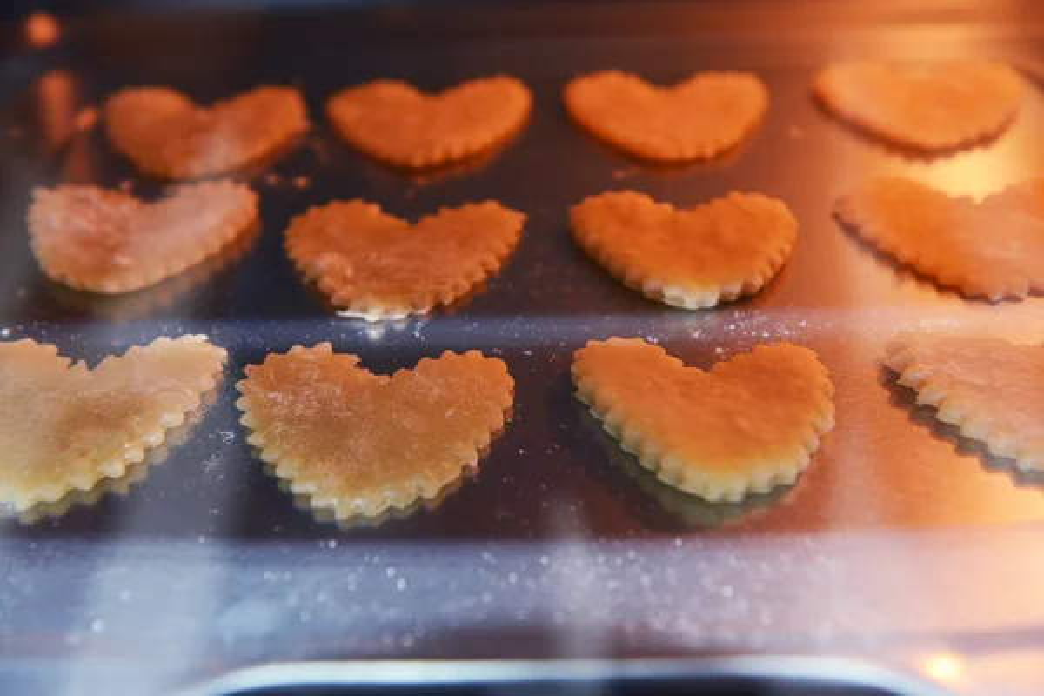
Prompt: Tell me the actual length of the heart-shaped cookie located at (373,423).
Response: 6 centimetres

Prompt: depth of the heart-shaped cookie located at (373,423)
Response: 36 centimetres

